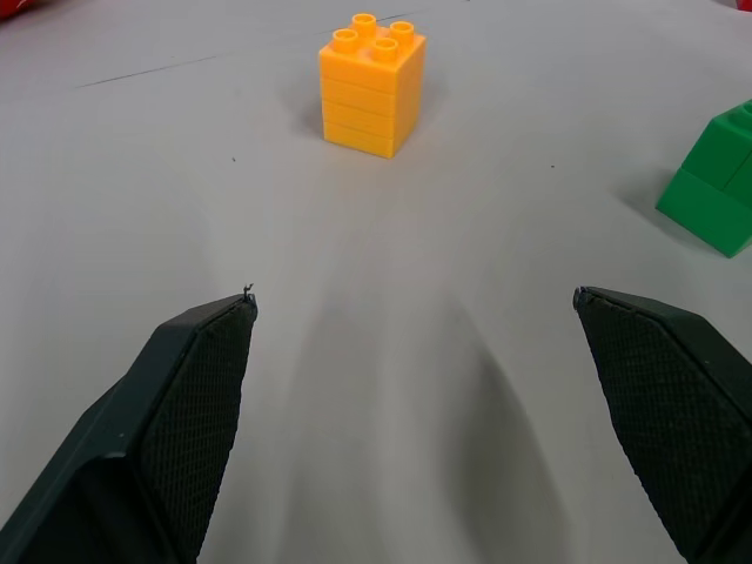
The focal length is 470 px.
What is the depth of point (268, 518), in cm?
10.5
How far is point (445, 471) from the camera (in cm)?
11.3
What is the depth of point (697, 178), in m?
0.153
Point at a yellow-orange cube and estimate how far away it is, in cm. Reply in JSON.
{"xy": [373, 82], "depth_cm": 16.7}
